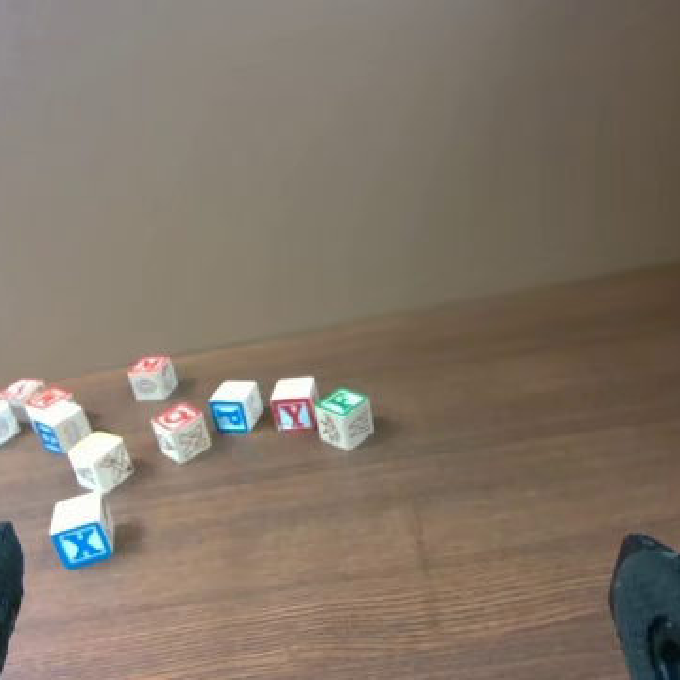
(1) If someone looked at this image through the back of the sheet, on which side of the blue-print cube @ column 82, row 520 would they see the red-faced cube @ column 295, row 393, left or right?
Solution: Left.
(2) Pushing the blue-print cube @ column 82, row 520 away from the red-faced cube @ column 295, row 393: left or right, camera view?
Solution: Left.
